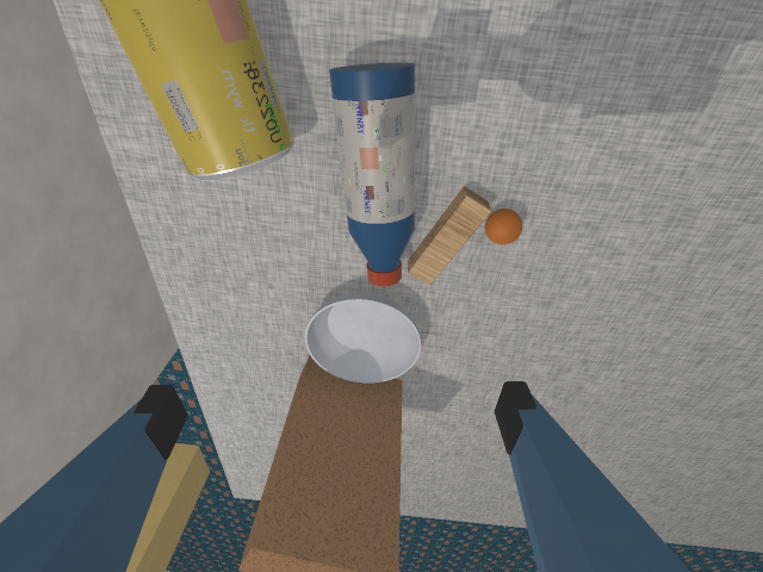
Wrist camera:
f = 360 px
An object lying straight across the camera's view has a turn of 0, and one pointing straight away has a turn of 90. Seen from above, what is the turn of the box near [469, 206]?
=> 60°.
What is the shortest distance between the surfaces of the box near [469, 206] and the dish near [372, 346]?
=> 3.4 centimetres.
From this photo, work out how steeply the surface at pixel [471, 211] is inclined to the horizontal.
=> 0°.
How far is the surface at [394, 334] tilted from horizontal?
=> 2°.
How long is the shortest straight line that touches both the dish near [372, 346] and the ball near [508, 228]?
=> 10.0 centimetres.
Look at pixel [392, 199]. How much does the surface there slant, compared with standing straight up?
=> 65°.
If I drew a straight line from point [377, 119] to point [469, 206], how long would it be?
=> 10.0 centimetres.
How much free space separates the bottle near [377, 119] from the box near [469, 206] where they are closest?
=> 0.6 centimetres.
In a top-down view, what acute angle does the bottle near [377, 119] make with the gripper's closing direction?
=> 86°.
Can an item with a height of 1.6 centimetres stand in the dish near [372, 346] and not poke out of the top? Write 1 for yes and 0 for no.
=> 1
